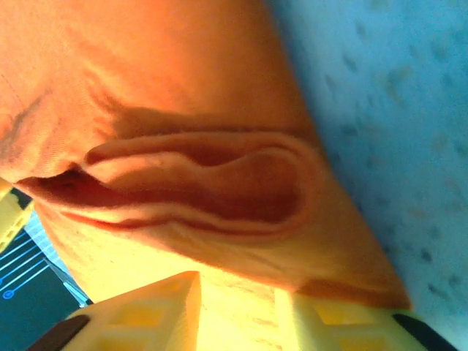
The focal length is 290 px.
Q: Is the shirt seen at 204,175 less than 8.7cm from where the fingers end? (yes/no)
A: Yes
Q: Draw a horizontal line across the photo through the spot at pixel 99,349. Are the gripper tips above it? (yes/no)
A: Yes
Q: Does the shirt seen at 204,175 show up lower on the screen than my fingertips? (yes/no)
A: No
